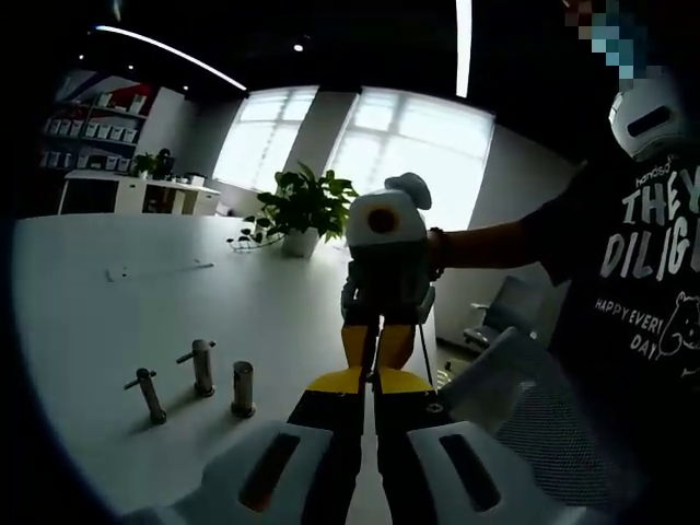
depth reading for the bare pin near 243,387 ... 0.17 meters
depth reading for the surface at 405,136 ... 2.49 meters
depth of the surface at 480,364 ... 0.31 meters
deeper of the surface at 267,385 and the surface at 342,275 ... The surface at 342,275
